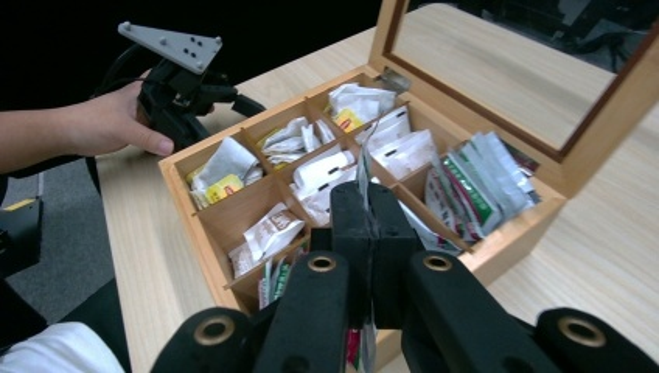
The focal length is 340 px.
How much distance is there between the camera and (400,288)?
8.0 centimetres

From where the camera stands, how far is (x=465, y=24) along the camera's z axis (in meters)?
0.533

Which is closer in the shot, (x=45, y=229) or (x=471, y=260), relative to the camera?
(x=471, y=260)

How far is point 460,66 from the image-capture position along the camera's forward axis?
465mm

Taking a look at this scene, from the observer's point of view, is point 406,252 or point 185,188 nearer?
point 406,252

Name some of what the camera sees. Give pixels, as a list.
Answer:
- tea sachet [361,174]

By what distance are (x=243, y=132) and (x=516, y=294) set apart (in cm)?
26.8

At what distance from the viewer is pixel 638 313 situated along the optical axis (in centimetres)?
24.4

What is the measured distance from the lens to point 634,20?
56.86 inches

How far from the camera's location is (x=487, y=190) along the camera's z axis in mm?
226

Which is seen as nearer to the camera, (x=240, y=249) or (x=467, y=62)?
(x=240, y=249)

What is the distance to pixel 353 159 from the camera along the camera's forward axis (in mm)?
294

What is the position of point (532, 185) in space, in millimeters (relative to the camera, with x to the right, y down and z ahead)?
(143, 0, 237)

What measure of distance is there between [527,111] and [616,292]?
21.8cm

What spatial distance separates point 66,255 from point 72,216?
16.9cm

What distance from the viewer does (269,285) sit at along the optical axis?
0.207 m

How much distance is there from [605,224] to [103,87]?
51.3 cm

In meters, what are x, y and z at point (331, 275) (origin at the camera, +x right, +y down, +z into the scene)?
(0.001, 0.018, 0.067)
